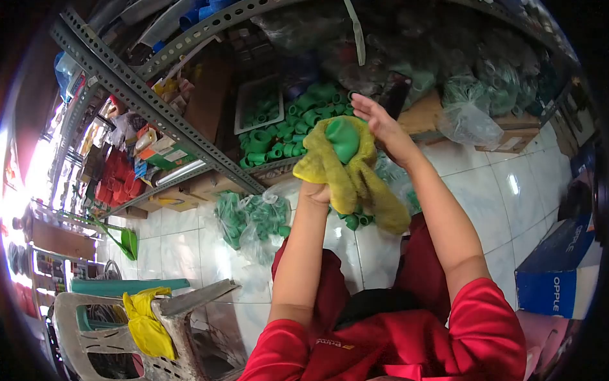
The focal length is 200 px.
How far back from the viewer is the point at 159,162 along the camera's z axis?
0.636 m

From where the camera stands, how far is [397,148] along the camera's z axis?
289 millimetres

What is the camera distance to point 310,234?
1.112ft

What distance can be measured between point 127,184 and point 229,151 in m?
0.580

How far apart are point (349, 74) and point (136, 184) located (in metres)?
0.992

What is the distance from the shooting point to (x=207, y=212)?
919 mm

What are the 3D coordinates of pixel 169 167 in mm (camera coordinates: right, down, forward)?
(-560, -97, 681)

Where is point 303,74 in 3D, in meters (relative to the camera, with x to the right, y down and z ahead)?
(-0.004, -0.419, 0.629)

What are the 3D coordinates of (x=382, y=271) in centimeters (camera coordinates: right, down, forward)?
(31.7, 32.9, 71.4)

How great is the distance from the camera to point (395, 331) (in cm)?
21.5

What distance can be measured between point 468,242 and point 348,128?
0.862 ft

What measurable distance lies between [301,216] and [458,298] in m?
0.296

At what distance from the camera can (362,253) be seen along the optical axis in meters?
0.766

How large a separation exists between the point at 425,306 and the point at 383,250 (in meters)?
0.418

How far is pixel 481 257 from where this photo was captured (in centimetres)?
21.5

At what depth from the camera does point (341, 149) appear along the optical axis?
0.955 ft

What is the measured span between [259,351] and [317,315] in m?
0.188

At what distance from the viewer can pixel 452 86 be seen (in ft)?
1.556
